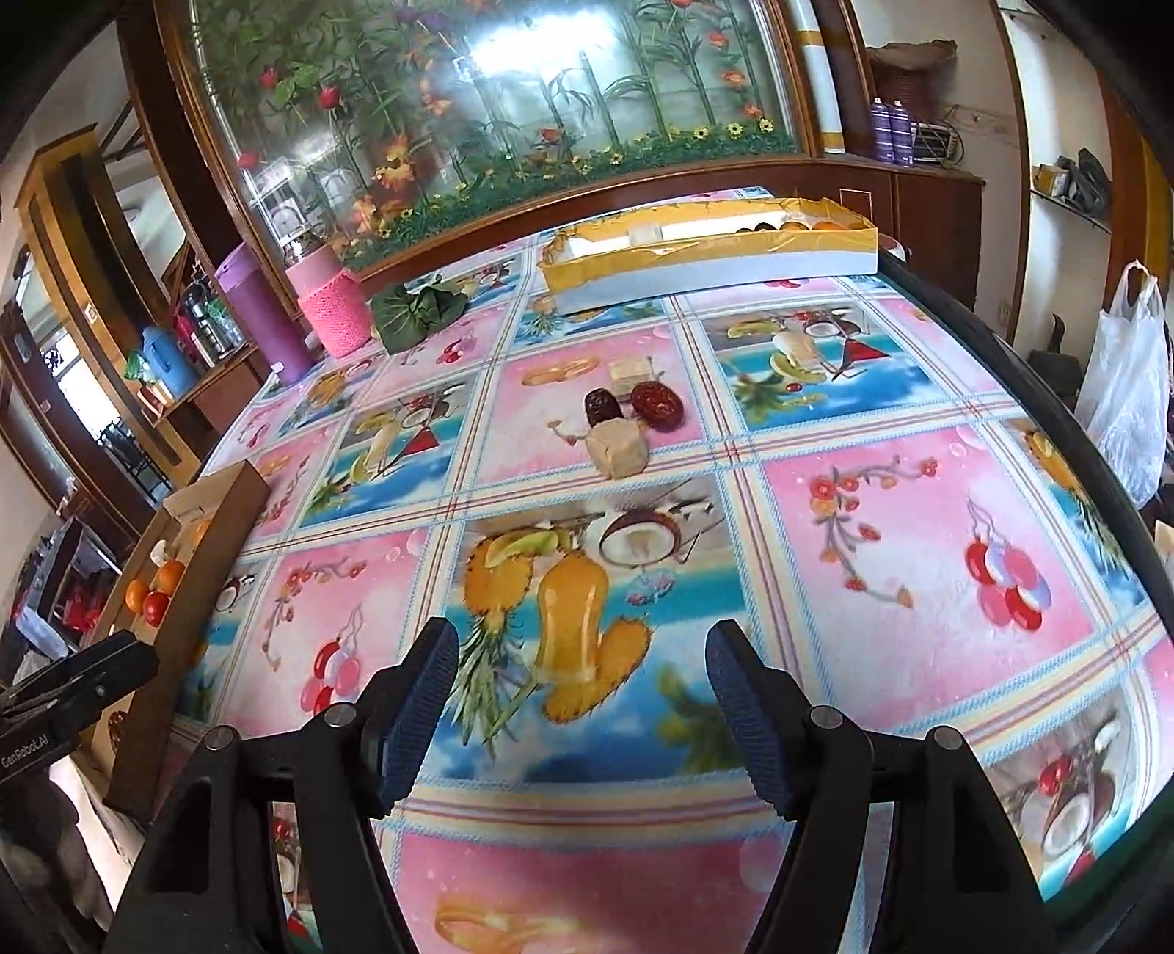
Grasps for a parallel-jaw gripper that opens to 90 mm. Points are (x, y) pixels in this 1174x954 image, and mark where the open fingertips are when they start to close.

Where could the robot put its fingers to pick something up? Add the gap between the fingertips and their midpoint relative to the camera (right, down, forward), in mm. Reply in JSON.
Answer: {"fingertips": [[571, 470], [667, 440]], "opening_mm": 48, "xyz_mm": [19, -24, 215]}

